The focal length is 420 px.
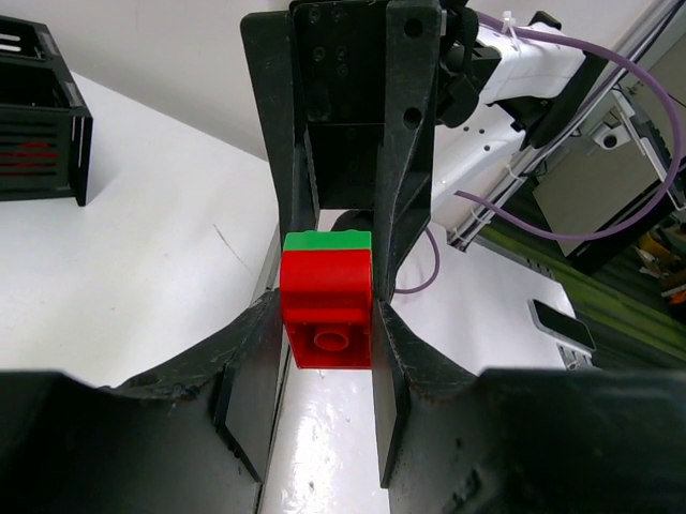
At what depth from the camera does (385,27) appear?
0.173m

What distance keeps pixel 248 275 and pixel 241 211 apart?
12.7 centimetres

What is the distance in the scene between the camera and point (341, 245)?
0.150 m

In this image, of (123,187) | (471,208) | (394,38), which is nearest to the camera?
(394,38)

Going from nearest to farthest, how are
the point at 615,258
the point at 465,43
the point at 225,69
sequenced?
the point at 465,43 → the point at 225,69 → the point at 615,258

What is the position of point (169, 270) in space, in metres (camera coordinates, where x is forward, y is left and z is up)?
(0.512, 0.211, -0.012)

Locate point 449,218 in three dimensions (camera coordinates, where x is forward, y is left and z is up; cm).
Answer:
(86.8, -22.0, 8.6)

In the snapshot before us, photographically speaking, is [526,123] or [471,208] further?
[471,208]

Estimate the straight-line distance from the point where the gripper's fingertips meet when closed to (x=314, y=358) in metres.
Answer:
0.034

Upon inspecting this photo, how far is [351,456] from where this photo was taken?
1.491ft

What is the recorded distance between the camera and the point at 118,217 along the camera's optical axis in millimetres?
530

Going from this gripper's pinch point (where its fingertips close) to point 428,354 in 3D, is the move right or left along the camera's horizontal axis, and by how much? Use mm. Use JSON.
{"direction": "right", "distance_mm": 25}

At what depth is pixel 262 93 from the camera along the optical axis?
0.578ft

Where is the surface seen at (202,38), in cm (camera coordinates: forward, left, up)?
(67.9, 22.9, 36.3)

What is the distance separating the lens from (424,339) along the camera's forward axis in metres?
0.641

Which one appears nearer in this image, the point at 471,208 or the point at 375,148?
the point at 375,148

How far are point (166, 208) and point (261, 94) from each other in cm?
45.2

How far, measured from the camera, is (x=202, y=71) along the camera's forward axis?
2.349ft

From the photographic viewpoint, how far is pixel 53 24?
687 millimetres

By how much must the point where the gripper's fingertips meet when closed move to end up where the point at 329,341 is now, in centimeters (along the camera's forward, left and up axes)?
(1.6, -0.1, -1.5)

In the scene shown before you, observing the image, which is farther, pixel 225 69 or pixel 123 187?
pixel 225 69

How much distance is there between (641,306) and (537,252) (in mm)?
1111

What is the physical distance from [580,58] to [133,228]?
0.543 meters

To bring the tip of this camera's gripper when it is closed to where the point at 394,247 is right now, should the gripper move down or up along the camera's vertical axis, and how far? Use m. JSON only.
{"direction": "up", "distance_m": 0.022}

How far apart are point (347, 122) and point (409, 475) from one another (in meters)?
0.171

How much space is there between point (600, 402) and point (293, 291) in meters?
0.119

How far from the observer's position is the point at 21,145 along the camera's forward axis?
0.427 meters
